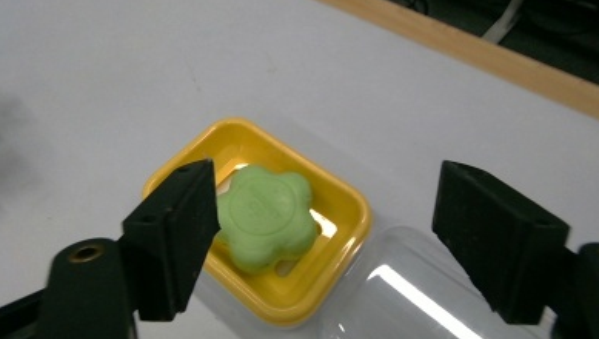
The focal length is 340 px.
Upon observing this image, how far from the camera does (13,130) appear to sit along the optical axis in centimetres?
27.9

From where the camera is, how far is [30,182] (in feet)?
0.826

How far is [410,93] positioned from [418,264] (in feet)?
0.520

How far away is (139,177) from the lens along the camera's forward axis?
0.254 metres

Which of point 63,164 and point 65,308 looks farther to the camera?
point 63,164

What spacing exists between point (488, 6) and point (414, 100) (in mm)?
1605

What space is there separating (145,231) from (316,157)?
20.5 centimetres

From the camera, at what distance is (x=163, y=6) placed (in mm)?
376

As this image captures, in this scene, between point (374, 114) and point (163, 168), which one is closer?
point (163, 168)

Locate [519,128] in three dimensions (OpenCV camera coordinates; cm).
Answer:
(18.7, -3.5, 28.3)

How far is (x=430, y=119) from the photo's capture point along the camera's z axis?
0.288 m

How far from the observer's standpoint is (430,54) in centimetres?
33.4

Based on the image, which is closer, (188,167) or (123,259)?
(123,259)

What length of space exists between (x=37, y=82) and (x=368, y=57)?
12.47 inches

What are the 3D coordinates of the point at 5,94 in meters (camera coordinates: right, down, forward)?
(-0.269, -0.068, 0.302)

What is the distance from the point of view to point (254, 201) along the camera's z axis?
0.194 metres

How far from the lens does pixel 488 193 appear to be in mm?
78

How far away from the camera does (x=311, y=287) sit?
18.4 centimetres

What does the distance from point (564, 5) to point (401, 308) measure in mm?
1967

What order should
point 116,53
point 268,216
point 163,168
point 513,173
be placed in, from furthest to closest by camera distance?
point 116,53 → point 513,173 → point 163,168 → point 268,216

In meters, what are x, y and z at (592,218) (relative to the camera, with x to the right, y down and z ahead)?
(0.209, 0.035, 0.239)

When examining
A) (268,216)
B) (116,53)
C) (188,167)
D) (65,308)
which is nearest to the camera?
(65,308)

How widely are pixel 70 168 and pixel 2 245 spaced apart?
67mm
